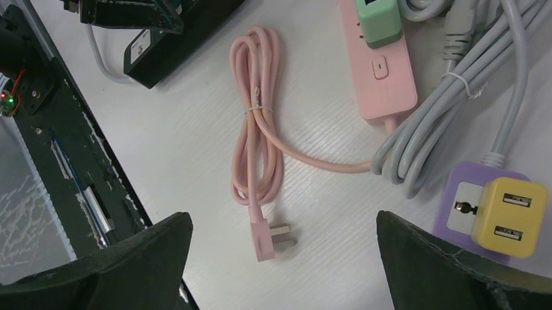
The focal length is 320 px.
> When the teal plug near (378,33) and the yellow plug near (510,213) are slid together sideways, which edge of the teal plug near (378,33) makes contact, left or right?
Right.
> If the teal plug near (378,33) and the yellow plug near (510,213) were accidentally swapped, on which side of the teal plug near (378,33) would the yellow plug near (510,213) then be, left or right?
Left.
